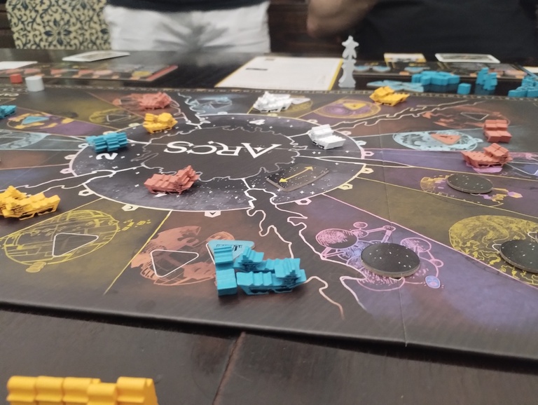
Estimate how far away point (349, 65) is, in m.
0.559
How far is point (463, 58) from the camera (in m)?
0.693
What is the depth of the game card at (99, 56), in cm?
78.2
